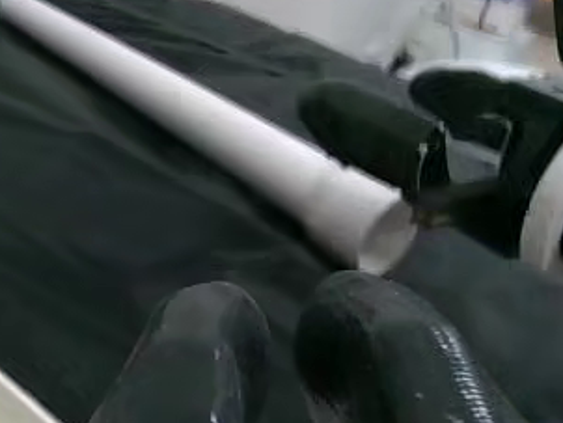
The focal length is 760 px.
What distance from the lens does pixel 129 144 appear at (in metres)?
0.42

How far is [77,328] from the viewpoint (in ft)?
0.89

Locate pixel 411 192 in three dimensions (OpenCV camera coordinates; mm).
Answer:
(50, -7, 300)

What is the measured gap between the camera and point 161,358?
0.07m

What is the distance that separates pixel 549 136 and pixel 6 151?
0.830ft

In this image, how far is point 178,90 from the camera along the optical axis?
443mm

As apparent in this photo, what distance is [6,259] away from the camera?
296 mm

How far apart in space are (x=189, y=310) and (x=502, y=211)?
0.22 meters

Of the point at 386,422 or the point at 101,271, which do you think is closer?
the point at 386,422

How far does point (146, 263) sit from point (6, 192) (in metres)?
0.08

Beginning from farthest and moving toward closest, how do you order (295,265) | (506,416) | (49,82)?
(49,82)
(295,265)
(506,416)

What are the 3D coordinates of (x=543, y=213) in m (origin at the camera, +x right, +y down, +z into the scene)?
(0.088, 0.001, 0.263)

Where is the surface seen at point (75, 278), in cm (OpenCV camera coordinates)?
(-8.3, 2.7, 29.7)

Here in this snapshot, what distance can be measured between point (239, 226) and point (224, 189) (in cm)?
3.8

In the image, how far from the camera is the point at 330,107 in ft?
1.08

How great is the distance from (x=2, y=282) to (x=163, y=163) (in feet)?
0.48

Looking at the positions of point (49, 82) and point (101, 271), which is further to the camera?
point (49, 82)

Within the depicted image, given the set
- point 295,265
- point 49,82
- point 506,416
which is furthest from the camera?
point 49,82

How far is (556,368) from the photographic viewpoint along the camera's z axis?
1.109ft

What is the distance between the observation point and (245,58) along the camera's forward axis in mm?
620

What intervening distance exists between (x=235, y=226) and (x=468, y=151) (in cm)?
11.9

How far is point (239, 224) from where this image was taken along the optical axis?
37.6 cm
